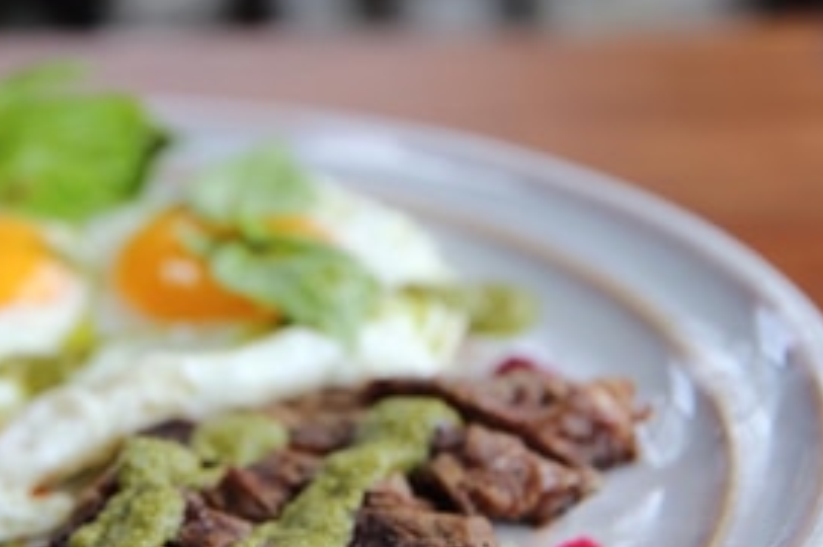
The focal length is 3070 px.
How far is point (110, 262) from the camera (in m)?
0.521
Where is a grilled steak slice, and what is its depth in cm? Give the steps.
Location: (554, 414)
Edge pixels: (438, 384), (636, 433)
Span in the image = sqrt((636 - 438)**2 + (433 - 384)**2) = 204 px
True span ~ 3.0 cm
Distance = focal length * true span / span in the image = 3070 * 3.0 / 204 = 45.1 cm
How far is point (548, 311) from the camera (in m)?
0.511
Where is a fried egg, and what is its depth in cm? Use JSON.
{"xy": [195, 350], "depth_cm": 49.6}
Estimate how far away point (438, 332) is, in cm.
50.2
